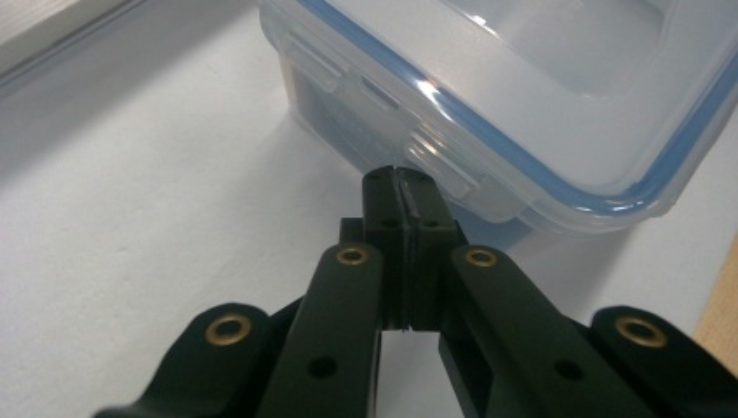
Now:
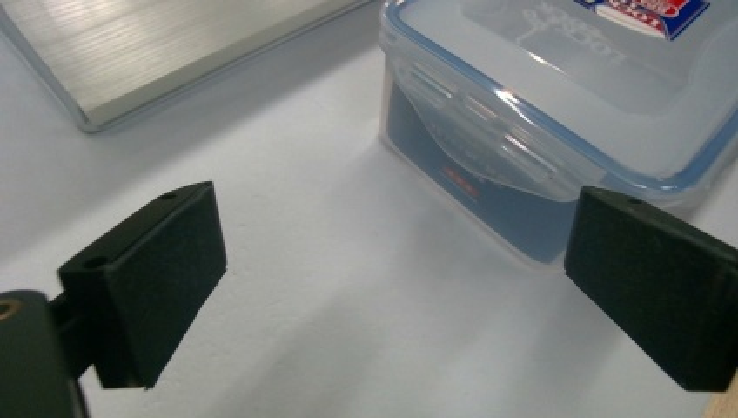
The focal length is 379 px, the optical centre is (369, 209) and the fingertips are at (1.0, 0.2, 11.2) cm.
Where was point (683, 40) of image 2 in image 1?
out of view
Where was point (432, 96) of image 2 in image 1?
[318, 74]
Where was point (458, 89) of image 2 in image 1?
[351, 67]
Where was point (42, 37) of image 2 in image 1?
out of view
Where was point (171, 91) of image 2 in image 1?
[13, 69]
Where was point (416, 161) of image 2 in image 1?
[334, 144]
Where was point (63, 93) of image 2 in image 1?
out of view
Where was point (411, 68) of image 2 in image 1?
[289, 36]
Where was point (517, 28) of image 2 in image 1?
out of view
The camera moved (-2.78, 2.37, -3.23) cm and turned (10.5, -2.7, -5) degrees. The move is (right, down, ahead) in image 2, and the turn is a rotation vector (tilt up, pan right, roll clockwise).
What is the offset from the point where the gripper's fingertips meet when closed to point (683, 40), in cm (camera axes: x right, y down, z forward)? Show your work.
Match in image 1: out of view, so can't triangulate
Estimated depth: about 14.4 cm
Right of the camera = (x - centre x) * depth / focal length = (683 - 369) * 14.4 / 379 = 11.9 cm
Down from the camera = (y - centre y) * depth / focal length = (40 - 209) * 14.4 / 379 = -6.4 cm
From the fingertips = (right, down, depth) - fingertips = (11.9, -6.4, 14.4) - (1.0, 0.2, 11.2) = (10.9, -6.6, 3.2) cm
Would the fingertips close on that exact spot? no
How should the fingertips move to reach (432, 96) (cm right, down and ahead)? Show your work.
Match in image 1: (318, 74)
Lens distortion: small
Without the rotation = (318, 74) rotated by (-10.5, 2.7, 5) degrees = (346, 146)
Disparity in x = 346 - 432 = -86 px
Pixels from centre = 346 - 369 = -23 px
Depth = (focal length * move right - pixels from centre * move ahead) / disparity = (379 * (-2.78) - (-23) * (-3.23)) / (-86) = (-1053.62 - 74.29) / (-86) = -1127.91 / (-86) = 13.1 cm
Right of the camera = (x - centre x) * depth / focal length = (432 - 369) * 13.1 / 379 = 2.2 cm
Down from the camera = (y - centre y) * depth / focal length = (96 - 209) * 13.1 / 379 = -3.9 cm
From the fingertips = (right, down, depth) - fingertips = (2.2, -3.9, 13.1) - (1.0, 0.2, 11.2) = (1.2, -4.1, 1.9) cm
Would the fingertips close on that exact spot? no
